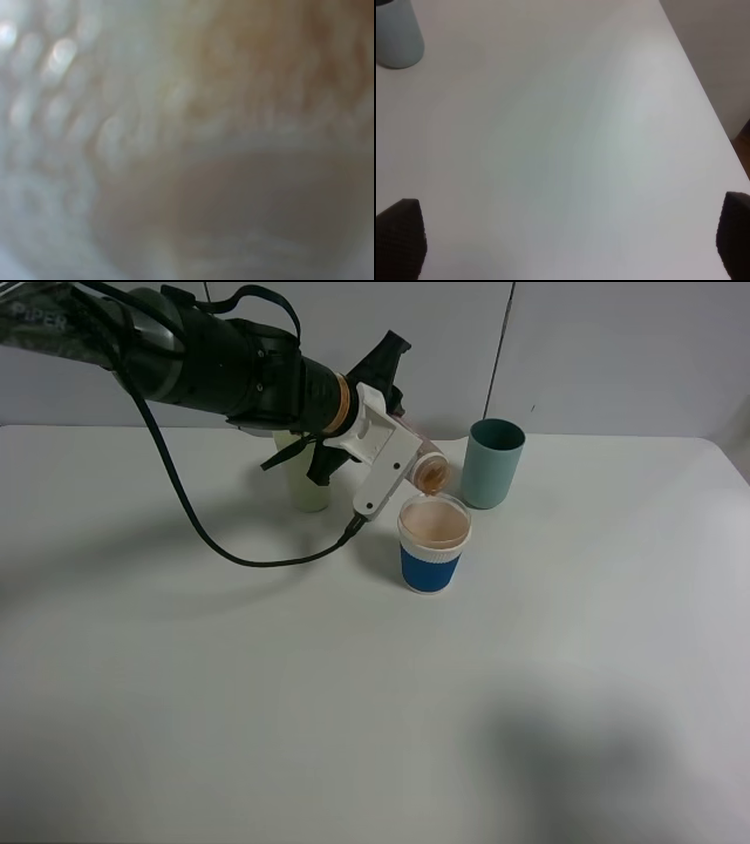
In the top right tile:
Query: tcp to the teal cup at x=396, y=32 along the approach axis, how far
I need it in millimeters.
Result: 309 mm
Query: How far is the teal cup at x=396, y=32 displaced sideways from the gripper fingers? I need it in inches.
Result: 7.3 in to the left
